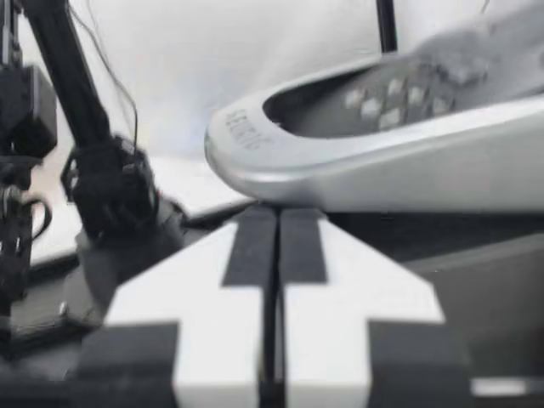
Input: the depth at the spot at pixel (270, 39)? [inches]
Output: 33 inches.
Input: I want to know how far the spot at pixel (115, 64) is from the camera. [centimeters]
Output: 88 centimeters.
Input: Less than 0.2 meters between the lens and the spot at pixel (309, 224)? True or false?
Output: True.
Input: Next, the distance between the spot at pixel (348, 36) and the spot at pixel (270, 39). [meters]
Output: 0.12 meters.
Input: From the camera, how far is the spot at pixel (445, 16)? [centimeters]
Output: 65 centimeters.
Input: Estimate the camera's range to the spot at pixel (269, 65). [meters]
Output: 0.85 meters.
